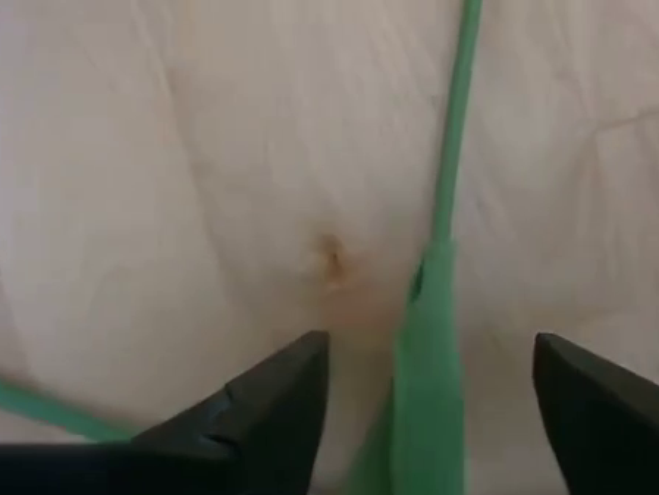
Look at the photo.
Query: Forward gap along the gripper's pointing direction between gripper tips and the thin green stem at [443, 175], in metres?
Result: 0.018 metres more.
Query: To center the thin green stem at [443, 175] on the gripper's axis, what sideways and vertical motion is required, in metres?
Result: Move the gripper 0.002 metres right and 0.036 metres up.
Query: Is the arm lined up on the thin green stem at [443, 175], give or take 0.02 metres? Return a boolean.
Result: false
